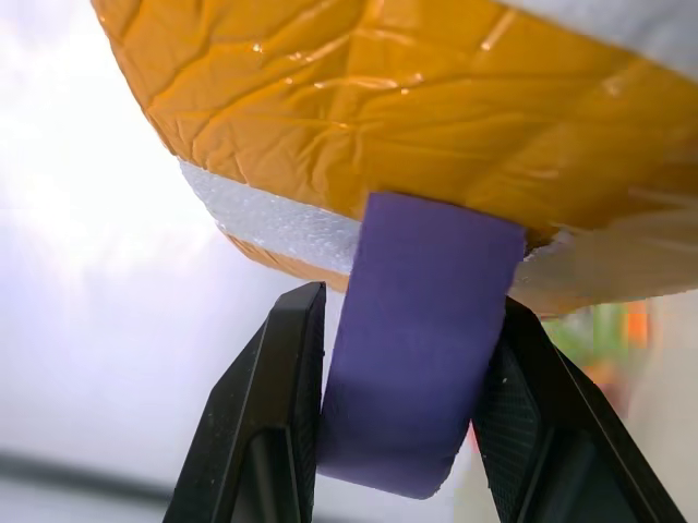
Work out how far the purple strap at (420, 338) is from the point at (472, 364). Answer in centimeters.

Just about 1.0 cm.

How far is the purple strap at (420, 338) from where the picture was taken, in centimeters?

Its depth is about 7.2 cm.

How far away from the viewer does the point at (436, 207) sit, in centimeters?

7.0 cm from the camera.

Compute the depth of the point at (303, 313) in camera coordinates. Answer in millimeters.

Depth: 86 mm.

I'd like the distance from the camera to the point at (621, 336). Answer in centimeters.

Maybe 33.8 cm.

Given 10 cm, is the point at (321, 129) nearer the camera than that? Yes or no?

Yes

